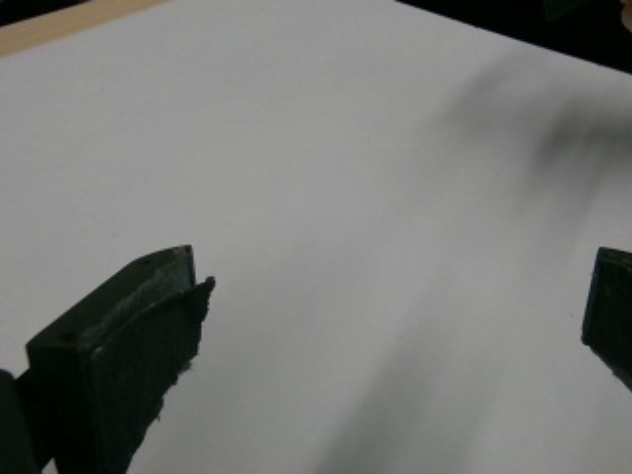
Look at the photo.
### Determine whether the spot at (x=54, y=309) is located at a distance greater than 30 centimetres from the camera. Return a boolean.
False

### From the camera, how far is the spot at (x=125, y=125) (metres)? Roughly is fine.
0.29

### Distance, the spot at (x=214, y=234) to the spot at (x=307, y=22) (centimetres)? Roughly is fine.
28

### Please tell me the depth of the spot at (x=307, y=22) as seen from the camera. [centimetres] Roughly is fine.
41

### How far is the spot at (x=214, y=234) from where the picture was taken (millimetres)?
230

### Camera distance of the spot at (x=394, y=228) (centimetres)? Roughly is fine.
24

